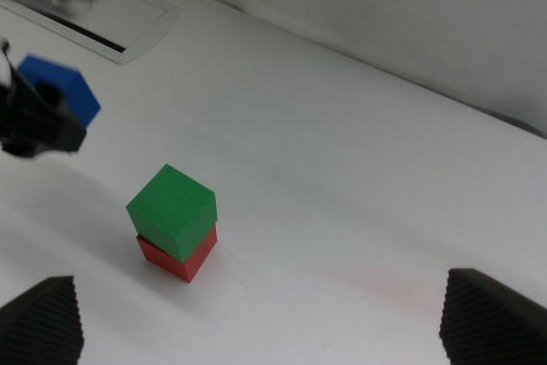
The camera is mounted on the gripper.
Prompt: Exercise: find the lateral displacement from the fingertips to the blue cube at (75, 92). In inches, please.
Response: left by 5.4

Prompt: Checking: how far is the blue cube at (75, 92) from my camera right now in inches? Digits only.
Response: 13.7

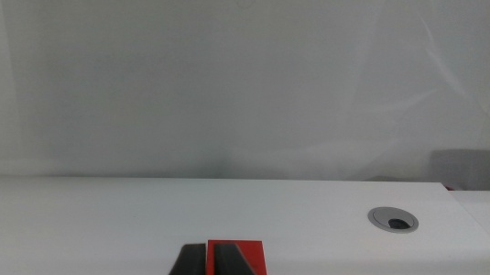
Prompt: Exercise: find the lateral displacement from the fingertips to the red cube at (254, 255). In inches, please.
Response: right by 1.6

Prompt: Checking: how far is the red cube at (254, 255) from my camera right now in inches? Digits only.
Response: 14.0

